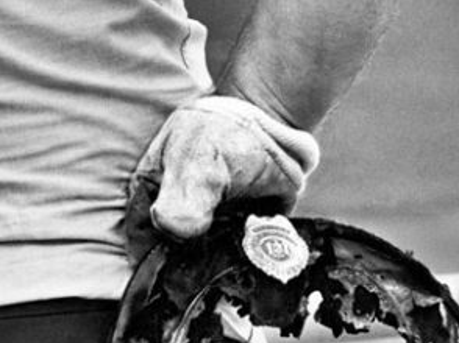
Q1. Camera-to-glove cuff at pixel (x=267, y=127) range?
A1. 196 cm

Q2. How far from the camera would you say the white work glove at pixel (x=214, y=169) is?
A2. 193 cm

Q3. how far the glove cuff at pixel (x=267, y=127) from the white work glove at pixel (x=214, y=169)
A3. 6 cm

